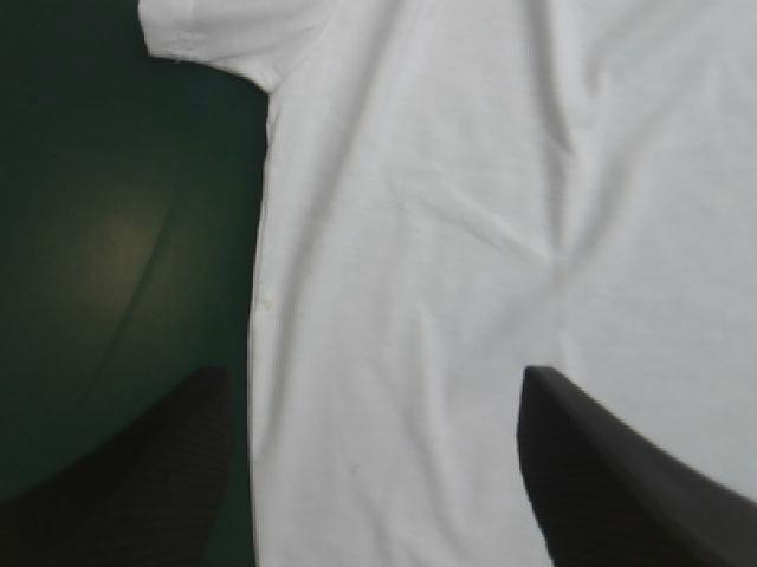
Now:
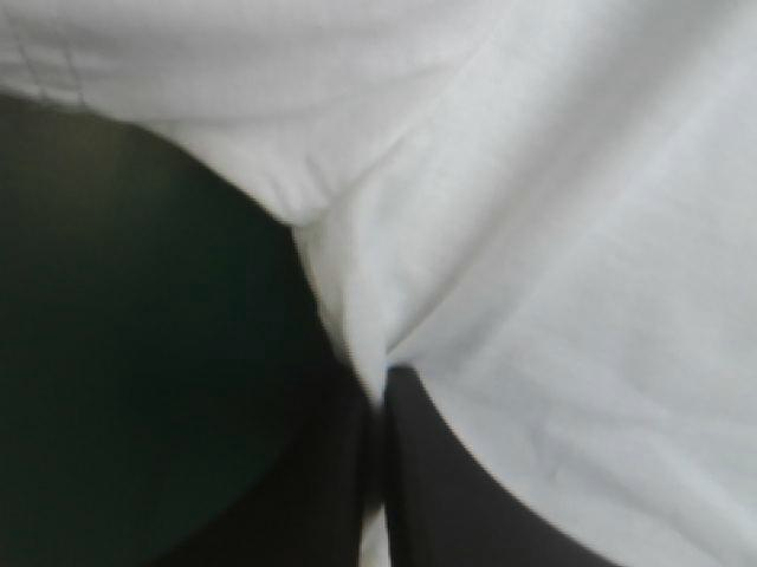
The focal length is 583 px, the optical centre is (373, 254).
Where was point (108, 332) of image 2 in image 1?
[204, 150]
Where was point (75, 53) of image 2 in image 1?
[195, 34]
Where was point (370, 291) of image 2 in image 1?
[306, 117]
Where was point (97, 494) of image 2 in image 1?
[199, 233]
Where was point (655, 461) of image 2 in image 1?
[446, 188]
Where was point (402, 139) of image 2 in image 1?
[311, 56]
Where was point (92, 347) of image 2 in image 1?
[198, 158]
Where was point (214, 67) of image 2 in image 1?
[241, 34]
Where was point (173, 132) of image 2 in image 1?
[227, 63]
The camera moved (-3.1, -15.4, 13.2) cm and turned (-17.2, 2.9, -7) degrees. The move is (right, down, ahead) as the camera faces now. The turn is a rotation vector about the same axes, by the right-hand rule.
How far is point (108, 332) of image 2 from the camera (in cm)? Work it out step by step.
In image 1: (204, 150)
Lens distortion: small
Without the rotation = (204, 150) rotated by (17.2, -2.9, 7) degrees = (177, -76)
Parallax in y = -76 - 332 = -408 px
Pixels from centre = -76 - 254 = -330 px
Depth = (focal length * move down - pixels from centre * move ahead) / parallax = (583 * (-15.4) - (-330) * 13.2) / (-408) = (-8978.2 - (-4356)) / (-408) = -4622.2 / (-408) = 11.3 cm
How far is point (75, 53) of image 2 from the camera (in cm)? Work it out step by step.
In image 1: (195, 34)
Lens distortion: small
Without the rotation = (195, 34) rotated by (17.2, -2.9, 7) degrees = (170, -235)
Parallax in y = -235 - 53 = -288 px
Pixels from centre = -235 - 254 = -489 px
Depth = (focal length * move down - pixels from centre * move ahead) / parallax = (583 * (-15.4) - (-489) * 13.2) / (-288) = (-8978.2 - (-6454.8)) / (-288) = -2523.4 / (-288) = 8.8 cm
